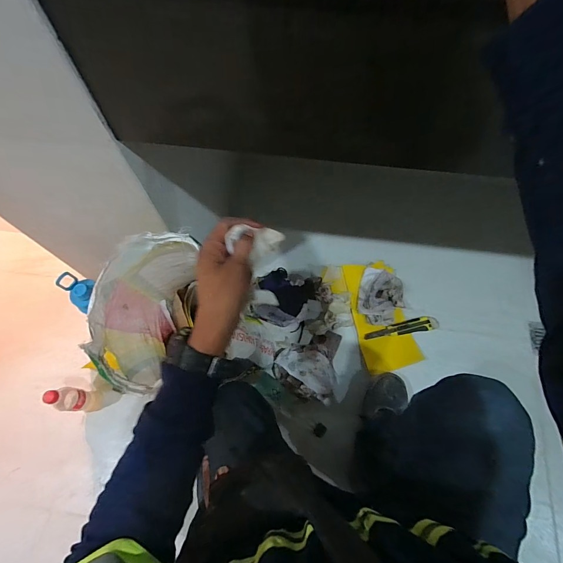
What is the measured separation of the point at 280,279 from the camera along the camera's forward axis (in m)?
0.935

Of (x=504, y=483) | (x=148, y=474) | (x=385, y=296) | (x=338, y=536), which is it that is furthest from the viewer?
(x=385, y=296)

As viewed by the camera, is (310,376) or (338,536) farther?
(310,376)

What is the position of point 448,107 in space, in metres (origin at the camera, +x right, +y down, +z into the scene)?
(0.171, -0.178, 0.343)

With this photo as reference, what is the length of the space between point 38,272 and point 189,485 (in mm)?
982

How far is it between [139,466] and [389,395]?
64.4 cm

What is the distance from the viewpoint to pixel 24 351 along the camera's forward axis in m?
0.939

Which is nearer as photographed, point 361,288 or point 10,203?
point 10,203

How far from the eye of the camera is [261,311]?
3.006ft

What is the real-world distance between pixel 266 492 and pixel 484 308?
2.395ft

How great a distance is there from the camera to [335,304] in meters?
0.969

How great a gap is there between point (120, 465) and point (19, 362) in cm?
84.1

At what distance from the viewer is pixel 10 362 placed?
92.3 cm

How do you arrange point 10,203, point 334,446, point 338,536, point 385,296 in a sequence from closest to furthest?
point 338,536
point 10,203
point 334,446
point 385,296

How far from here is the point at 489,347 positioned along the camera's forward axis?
0.842 meters

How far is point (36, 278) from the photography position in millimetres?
1020

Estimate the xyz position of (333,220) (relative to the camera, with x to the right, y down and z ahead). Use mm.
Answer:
(167, -196, 1052)

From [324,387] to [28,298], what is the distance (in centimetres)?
93.5

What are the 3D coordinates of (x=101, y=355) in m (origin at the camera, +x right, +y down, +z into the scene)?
(-0.284, 0.117, 0.506)

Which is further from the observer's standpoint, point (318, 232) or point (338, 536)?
point (318, 232)

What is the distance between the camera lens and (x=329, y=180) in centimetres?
100.6

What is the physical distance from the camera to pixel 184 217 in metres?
0.726

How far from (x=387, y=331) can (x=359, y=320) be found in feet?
0.275
